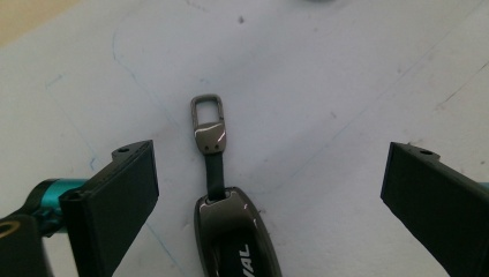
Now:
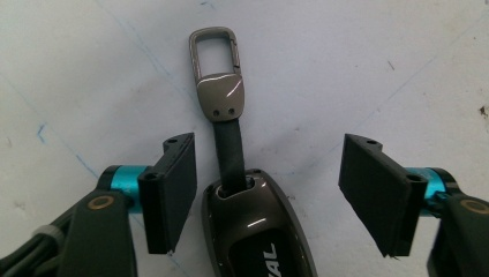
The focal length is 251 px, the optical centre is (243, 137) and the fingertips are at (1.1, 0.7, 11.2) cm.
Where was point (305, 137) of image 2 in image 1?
[271, 166]
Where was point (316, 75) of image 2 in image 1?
[278, 123]
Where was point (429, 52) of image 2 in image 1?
[361, 105]
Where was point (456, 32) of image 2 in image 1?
[379, 92]
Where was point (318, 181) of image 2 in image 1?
[283, 199]
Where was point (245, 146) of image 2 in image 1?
[227, 171]
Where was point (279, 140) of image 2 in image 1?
[253, 168]
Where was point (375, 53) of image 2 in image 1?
[321, 107]
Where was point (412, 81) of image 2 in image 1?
[350, 125]
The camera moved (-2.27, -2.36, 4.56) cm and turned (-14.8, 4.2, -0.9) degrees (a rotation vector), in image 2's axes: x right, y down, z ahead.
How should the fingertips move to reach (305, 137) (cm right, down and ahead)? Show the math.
Match in image 1: (271, 166)
Lens distortion: small
Without the rotation = (271, 166) rotated by (14.8, -4.2, 0.9) degrees = (253, 101)
Shift in x = 253 - 305 = -52 px
Pixels from centre = 253 - 243 = 10 px
Depth = (focal length * move right - pixels from centre * move ahead) / shift = (251 * (-2.27) - 10 * 4.56) / (-52) = (-569.77 - 45.6) / (-52) = -615.37 / (-52) = 11.8 cm
Right of the camera = (x - centre x) * depth / focal length = (305 - 243) * 11.8 / 251 = 2.9 cm
Down from the camera = (y - centre y) * depth / focal length = (137 - 137) * 11.8 / 251 = 0.0 cm
From the fingertips = (right, down, depth) - fingertips = (2.9, 0.0, 11.8) - (1.1, 0.7, 11.2) = (1.8, -0.7, 0.6) cm
Between the fingers? maybe
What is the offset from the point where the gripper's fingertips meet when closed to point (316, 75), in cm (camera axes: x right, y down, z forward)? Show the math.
Match in image 1: (278, 123)
Lens distortion: small
Without the rotation = (278, 123) rotated by (14.8, -4.2, 0.9) degrees = (261, 56)
Shift in x = 261 - 316 = -55 px
Pixels from centre = 261 - 243 = 18 px
Depth = (focal length * move right - pixels from centre * move ahead) / shift = (251 * (-2.27) - 18 * 4.56) / (-55) = (-569.77 - 82.08) / (-55) = -651.85 / (-55) = 11.9 cm
Right of the camera = (x - centre x) * depth / focal length = (316 - 243) * 11.9 / 251 = 3.5 cm
Down from the camera = (y - centre y) * depth / focal length = (75 - 137) * 11.9 / 251 = -2.9 cm
From the fingertips = (right, down, depth) - fingertips = (3.5, -2.9, 11.9) - (1.1, 0.7, 11.2) = (2.4, -3.6, 0.7) cm
Between the fingers? no
